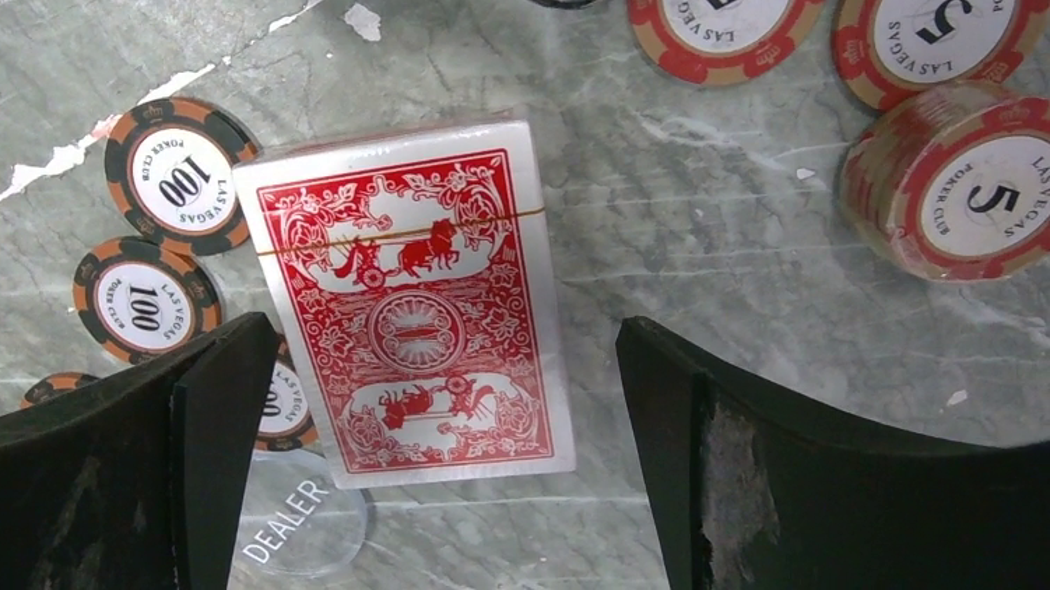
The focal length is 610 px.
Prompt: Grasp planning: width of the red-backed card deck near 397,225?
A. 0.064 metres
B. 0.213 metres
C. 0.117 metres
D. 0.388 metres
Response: A.

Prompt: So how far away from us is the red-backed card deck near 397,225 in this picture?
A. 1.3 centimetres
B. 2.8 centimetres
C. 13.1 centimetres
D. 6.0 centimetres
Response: C.

